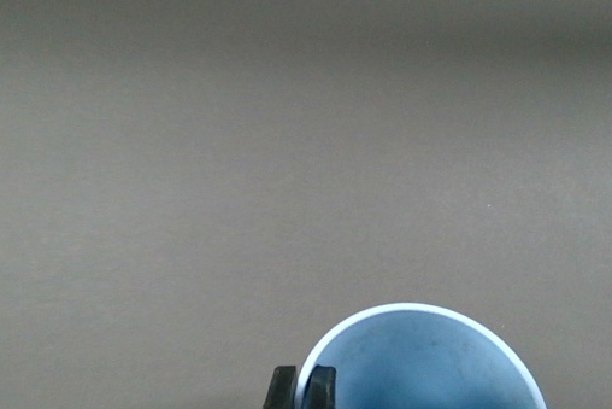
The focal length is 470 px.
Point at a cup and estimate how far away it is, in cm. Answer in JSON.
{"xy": [418, 364], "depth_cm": 18.2}
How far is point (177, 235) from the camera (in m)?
0.314
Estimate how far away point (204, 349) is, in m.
0.301
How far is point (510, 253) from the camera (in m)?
0.339
